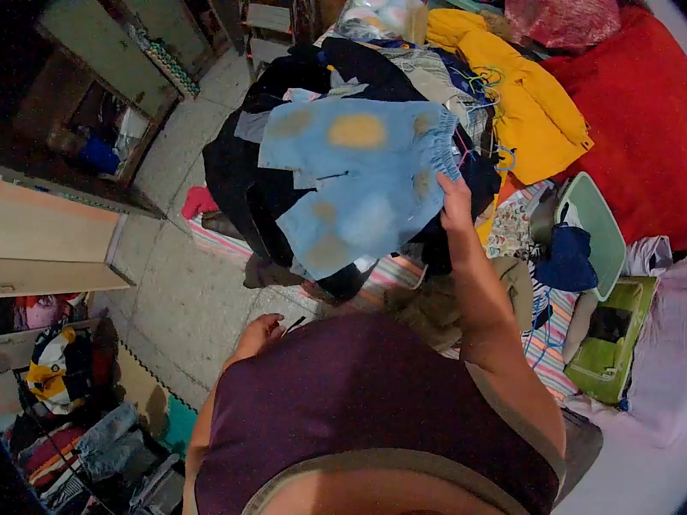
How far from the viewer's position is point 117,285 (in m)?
1.262

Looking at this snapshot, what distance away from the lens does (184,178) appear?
137.4 centimetres

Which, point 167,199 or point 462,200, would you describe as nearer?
point 462,200

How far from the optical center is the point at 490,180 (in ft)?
1.778

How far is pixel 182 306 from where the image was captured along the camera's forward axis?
1.290 m

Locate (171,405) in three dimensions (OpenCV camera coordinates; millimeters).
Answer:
(-1106, 918, 1211)

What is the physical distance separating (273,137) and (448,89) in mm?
509

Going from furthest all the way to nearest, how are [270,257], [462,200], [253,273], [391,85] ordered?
[253,273], [270,257], [391,85], [462,200]

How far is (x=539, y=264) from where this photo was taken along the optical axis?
728 mm

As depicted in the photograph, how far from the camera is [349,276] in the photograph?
799 mm

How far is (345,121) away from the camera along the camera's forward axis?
2.163ft

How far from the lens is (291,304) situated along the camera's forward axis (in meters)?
1.316

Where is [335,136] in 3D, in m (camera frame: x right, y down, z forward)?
(-0.027, -0.329, 0.669)

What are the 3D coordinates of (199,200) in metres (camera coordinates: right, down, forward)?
(-0.481, -0.189, 0.771)

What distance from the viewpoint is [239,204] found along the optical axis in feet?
2.488

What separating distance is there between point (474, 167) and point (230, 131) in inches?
28.40

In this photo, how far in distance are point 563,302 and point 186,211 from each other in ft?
4.953

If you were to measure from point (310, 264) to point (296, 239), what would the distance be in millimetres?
85

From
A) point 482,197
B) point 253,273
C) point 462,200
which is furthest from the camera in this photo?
point 253,273

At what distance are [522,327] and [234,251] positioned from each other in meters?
1.053

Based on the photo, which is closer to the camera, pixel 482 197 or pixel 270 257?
pixel 482 197

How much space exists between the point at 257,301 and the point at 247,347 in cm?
92.8

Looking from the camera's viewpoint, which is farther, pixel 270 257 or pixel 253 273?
pixel 253 273
